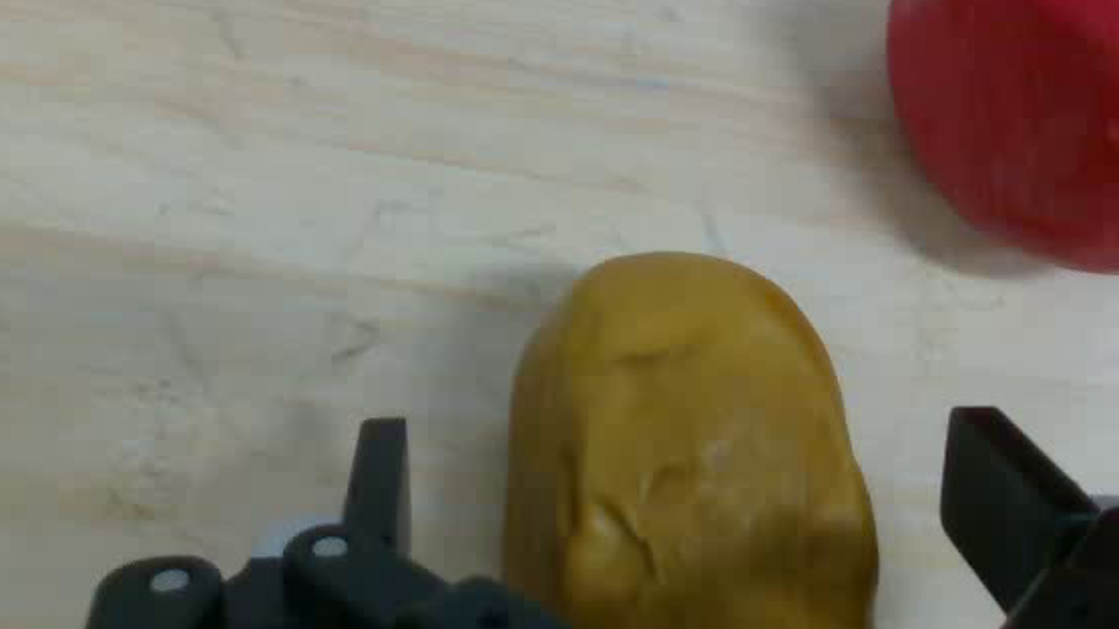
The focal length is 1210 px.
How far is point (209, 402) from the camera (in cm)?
20.8
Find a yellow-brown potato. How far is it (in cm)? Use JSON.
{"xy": [696, 445], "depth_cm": 16.7}
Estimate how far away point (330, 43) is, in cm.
22.9
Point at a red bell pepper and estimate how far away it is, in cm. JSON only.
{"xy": [1021, 71], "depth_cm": 20.6}
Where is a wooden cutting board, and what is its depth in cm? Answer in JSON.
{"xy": [133, 131], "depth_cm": 22.1}
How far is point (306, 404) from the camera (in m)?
0.21
